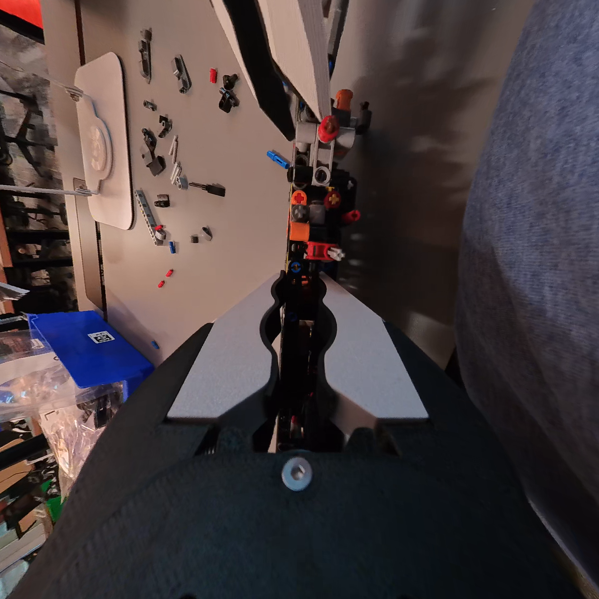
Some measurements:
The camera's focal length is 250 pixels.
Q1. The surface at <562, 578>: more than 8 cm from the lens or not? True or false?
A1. false

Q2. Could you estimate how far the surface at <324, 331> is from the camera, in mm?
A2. around 108 mm

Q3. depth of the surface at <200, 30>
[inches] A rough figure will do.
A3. around 9 in

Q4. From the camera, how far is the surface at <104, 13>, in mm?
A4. around 327 mm

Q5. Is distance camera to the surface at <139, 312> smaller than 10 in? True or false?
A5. false

